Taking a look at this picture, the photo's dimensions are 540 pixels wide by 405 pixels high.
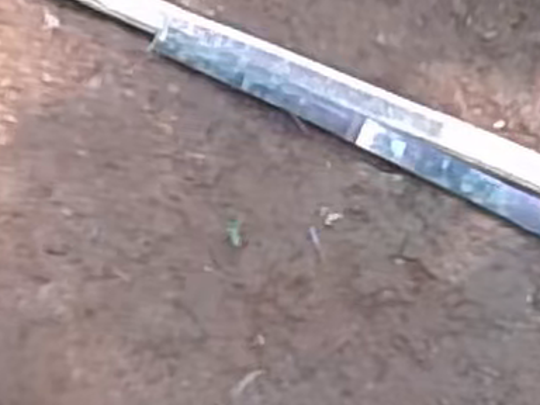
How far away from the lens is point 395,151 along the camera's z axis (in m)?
0.83

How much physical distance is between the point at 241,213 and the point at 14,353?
208 millimetres

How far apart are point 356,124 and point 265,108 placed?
8.0cm

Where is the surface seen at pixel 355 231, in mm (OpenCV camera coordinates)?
(68, 23, 851)

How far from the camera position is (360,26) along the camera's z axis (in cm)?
87.7

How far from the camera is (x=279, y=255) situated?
860mm

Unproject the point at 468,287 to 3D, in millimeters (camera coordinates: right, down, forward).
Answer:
(156, 67, 832)

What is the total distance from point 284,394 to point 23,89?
33.2cm

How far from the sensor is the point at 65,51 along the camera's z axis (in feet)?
2.98

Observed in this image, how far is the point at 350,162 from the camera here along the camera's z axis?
856mm

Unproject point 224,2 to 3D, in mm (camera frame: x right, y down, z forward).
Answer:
(-38, -169, 902)

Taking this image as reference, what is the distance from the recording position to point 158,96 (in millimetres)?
890

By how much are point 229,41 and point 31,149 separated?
18.7 centimetres

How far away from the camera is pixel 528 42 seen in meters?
0.85

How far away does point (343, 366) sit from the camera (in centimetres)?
84.3

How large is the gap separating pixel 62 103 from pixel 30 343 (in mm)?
196

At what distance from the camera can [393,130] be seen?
0.84 m

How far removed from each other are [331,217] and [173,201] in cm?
13.0
